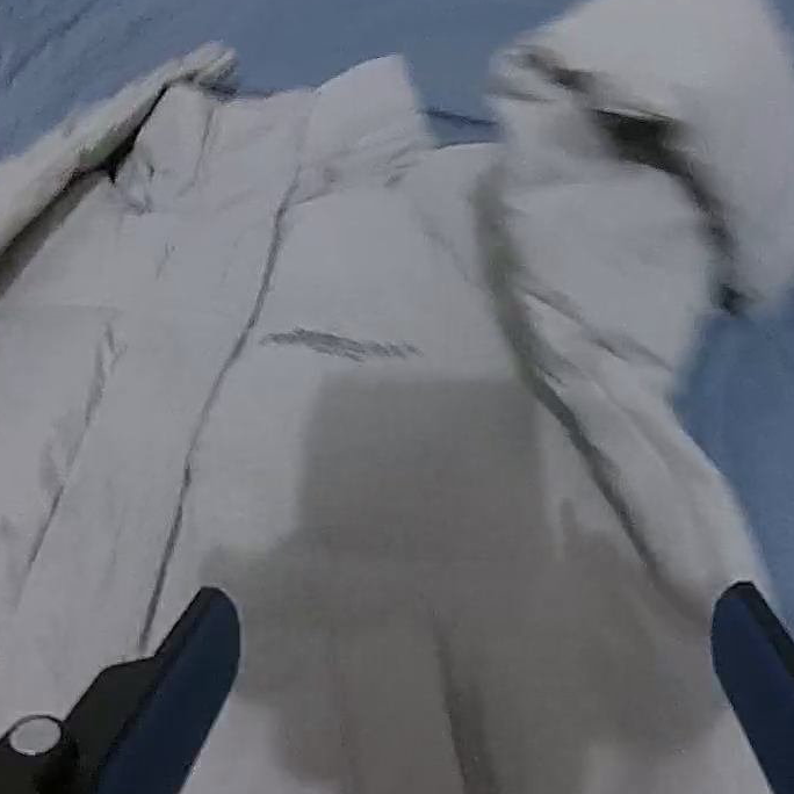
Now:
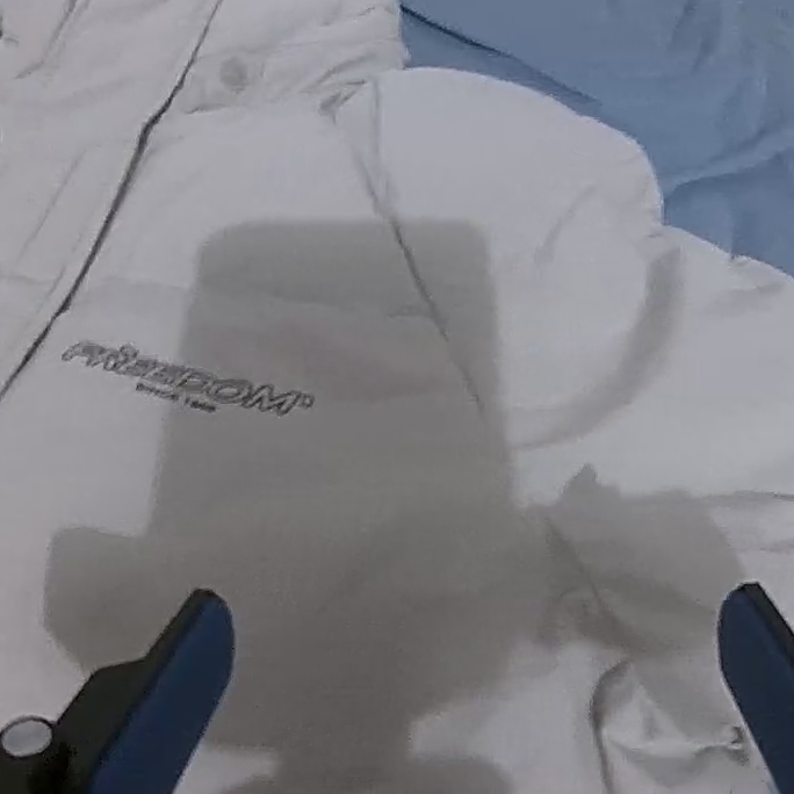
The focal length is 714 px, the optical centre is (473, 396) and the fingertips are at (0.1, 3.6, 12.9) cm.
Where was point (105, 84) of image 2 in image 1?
[242, 191]
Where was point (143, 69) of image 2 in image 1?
[265, 178]
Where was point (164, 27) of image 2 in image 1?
[272, 149]
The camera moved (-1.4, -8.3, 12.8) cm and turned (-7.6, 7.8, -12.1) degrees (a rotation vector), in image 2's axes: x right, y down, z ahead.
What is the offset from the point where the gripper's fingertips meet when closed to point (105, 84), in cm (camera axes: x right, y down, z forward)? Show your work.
Same point in image 1: (242, 191)
Lens distortion: too large to triangulate
Depth ≈ 21.8 cm
Right of the camera ≈ -13.5 cm
Down from the camera ≈ -11.5 cm
Offset = (right, down, depth) - fingertips = (-13.5, -11.5, 21.8) - (0.1, 3.6, 12.9) = (-13.6, -15.1, 8.9) cm
If I closed now, would that point be between the fingertips? no
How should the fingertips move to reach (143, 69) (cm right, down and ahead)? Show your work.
Same point in image 1: (265, 178)
Lens distortion: too large to triangulate
Depth ≈ 22.4 cm
Right of the camera ≈ -12.2 cm
Down from the camera ≈ -12.2 cm
Offset = (right, down, depth) - fingertips = (-12.2, -12.2, 22.4) - (0.1, 3.6, 12.9) = (-12.3, -15.8, 9.5) cm
If I closed now, would that point be between the fingertips? no
